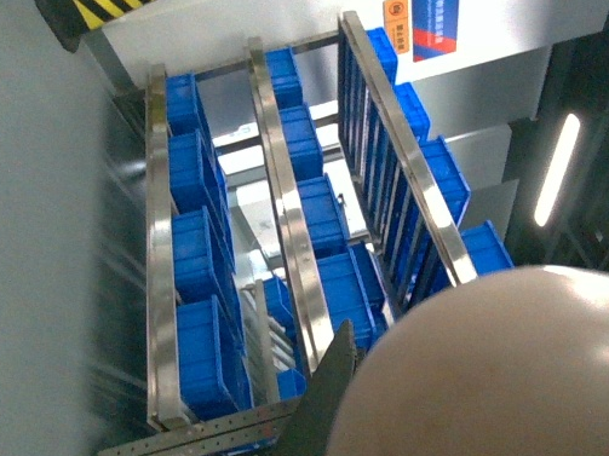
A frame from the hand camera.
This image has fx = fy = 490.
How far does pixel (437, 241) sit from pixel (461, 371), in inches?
69.9 inches.
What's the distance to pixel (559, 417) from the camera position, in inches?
2.4 inches.
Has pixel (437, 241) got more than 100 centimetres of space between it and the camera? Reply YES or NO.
YES.
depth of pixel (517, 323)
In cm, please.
7.1 centimetres.
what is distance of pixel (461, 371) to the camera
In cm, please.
7.0 centimetres.
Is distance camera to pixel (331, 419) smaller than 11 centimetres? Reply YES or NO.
YES.
